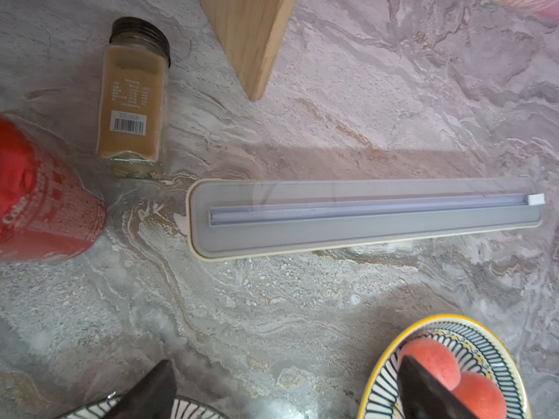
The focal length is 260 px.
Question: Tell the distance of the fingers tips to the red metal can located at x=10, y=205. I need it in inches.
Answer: Looks like 5 inches.

